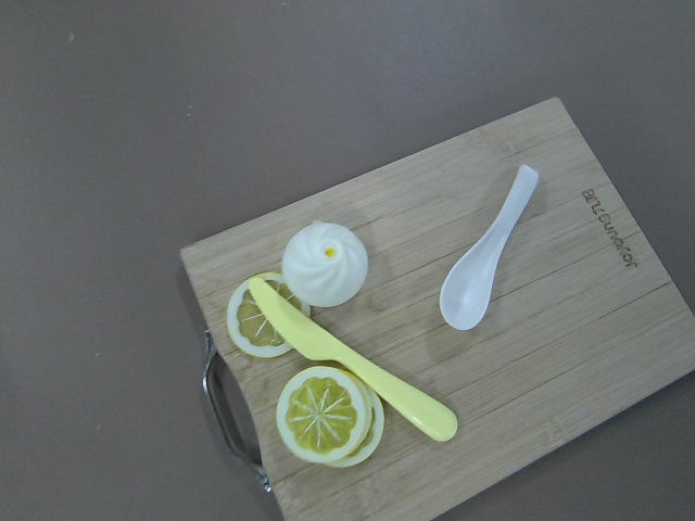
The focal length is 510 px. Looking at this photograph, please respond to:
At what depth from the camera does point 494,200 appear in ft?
1.295

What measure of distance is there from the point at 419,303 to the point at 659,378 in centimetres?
18.2

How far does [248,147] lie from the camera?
0.406 metres

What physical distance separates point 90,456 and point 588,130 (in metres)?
0.461

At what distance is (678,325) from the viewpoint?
376 mm

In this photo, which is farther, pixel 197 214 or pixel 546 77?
pixel 546 77

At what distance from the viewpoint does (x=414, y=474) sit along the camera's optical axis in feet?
1.101

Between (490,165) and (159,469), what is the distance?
329mm

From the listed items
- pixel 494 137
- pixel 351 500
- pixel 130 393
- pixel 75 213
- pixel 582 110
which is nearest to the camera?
pixel 351 500

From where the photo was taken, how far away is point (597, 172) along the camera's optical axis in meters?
0.407

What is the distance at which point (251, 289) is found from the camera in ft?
1.165

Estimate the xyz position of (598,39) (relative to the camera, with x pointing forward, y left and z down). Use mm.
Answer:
(460, -229, -205)

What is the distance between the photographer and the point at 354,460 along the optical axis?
0.327 m

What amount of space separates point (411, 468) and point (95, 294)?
25.4 centimetres

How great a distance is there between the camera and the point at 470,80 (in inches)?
17.24

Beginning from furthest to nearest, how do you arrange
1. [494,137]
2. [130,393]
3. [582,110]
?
[582,110], [494,137], [130,393]

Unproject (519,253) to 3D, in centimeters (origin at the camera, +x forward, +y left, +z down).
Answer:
(38.4, -13.0, -0.8)

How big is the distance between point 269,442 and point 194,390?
0.066m

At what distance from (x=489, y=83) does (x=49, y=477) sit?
451mm

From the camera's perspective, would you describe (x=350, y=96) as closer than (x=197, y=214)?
No

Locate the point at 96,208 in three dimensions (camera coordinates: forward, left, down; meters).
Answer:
(0.384, 0.191, -0.041)

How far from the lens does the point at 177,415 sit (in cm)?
34.9

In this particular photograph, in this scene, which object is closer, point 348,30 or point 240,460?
point 240,460
